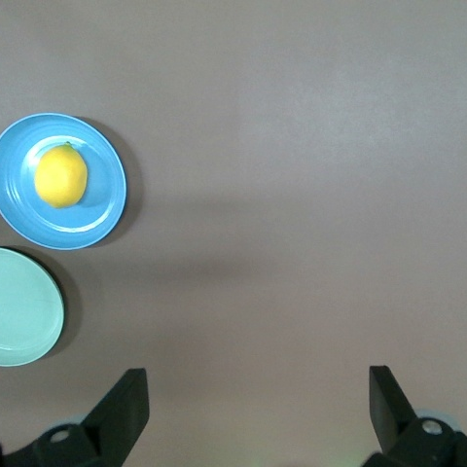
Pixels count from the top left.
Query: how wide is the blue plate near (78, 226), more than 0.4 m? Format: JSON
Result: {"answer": false}
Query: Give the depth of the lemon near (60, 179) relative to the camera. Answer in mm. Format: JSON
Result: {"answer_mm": 506}
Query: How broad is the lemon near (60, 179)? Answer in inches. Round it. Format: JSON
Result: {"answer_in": 3}
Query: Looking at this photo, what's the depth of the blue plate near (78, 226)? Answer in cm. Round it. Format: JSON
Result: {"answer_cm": 57}
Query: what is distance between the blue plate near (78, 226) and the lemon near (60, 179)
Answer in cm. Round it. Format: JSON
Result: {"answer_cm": 9}
